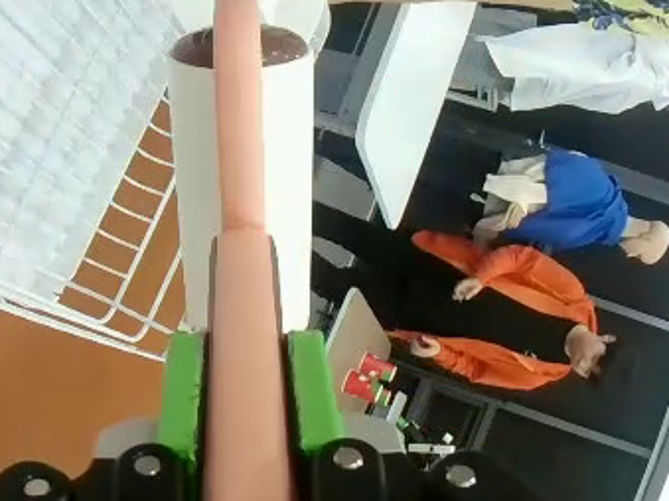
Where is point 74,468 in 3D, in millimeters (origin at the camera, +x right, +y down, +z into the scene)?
(-262, 230, 682)

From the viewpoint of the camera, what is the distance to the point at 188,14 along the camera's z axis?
0.50 metres

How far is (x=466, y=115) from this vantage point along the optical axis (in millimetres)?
4760

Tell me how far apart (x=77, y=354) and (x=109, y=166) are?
18.0 centimetres

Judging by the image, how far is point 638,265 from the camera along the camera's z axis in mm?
4645

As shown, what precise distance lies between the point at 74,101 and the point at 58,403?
0.948ft

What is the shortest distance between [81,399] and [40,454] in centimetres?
7.0

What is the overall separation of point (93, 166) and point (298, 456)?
480 millimetres

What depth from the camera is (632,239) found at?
257.2cm

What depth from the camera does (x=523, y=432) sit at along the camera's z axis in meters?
4.54

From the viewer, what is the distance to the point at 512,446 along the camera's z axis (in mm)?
4537

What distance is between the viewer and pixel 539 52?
1840 mm

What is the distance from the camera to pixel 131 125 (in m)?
0.58

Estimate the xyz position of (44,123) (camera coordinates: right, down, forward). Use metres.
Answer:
(-0.207, -0.090, 0.476)

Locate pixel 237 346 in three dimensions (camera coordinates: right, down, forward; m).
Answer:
(-0.019, 0.019, 0.139)

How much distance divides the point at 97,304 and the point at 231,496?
551 millimetres

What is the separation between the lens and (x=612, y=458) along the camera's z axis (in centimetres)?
438.7
